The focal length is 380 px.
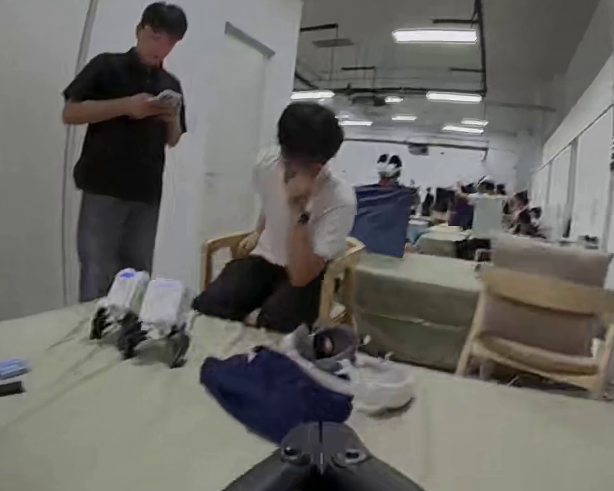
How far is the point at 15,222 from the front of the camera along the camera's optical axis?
166.9cm

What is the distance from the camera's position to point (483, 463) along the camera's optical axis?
0.52m

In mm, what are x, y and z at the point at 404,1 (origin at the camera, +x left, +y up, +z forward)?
(-1945, 5064, 6794)

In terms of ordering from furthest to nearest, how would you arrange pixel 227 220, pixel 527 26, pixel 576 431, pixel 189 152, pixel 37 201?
pixel 527 26
pixel 227 220
pixel 189 152
pixel 37 201
pixel 576 431

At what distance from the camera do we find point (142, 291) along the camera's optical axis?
3.065 ft

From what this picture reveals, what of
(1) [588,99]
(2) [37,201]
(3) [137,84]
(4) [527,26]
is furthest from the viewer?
(4) [527,26]

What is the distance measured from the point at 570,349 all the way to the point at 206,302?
125.0 centimetres

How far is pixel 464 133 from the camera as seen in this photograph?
7.16 metres

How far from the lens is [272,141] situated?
3.80 meters

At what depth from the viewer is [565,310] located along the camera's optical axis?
3.209 ft

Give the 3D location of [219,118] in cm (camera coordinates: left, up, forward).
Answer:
(72.2, 104.6, 301.0)

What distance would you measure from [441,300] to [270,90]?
2.68 m

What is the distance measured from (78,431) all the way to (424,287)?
1.70m

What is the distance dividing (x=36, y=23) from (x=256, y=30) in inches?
82.02

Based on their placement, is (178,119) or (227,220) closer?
(178,119)

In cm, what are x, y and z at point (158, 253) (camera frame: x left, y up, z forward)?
(103.2, -5.3, 255.5)

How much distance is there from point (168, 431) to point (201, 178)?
252.8cm

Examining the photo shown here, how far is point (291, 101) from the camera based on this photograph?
3.91 m

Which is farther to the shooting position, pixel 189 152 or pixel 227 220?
pixel 227 220

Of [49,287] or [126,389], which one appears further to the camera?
[49,287]

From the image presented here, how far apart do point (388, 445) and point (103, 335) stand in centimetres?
77.3

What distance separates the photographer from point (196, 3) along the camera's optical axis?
243.5cm

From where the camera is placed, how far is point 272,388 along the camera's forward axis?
651mm
